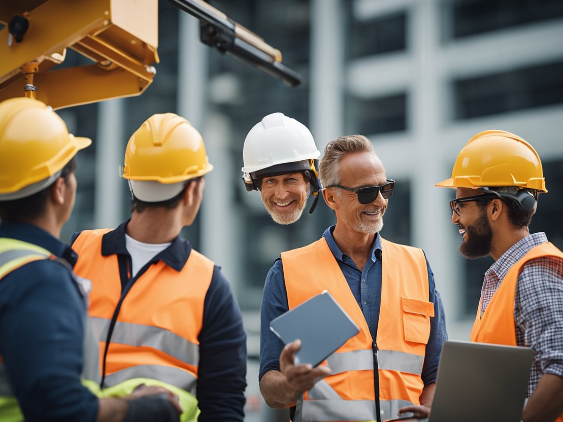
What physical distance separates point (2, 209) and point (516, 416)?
197 centimetres

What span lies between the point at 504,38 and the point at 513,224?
7.99 metres

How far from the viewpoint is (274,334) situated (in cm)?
268

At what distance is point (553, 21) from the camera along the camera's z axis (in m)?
9.24

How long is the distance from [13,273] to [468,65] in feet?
31.6

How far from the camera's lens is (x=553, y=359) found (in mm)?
2206

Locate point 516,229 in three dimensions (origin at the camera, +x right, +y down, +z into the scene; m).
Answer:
(1.11, 0.09, 2.75)

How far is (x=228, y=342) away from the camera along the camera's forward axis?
7.10 feet

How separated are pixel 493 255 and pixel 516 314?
47 cm

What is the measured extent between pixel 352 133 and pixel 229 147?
8.67 ft

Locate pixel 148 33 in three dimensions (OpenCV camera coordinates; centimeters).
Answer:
(-57, -76, 248)

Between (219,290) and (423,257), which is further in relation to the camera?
(423,257)

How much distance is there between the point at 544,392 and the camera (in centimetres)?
219

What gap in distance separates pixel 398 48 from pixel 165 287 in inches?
365

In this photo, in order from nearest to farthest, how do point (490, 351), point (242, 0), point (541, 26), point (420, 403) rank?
1. point (490, 351)
2. point (420, 403)
3. point (541, 26)
4. point (242, 0)

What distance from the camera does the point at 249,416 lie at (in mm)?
6869

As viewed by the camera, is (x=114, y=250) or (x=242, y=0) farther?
(x=242, y=0)

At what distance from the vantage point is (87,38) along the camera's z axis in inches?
96.0

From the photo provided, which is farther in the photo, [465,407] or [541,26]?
[541,26]

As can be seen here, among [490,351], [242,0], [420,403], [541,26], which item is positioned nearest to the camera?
[490,351]

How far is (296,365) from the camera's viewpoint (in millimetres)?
2018

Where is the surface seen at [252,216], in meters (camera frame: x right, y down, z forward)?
(-0.58, 0.12, 11.65)

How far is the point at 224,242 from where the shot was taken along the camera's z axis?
1195 centimetres
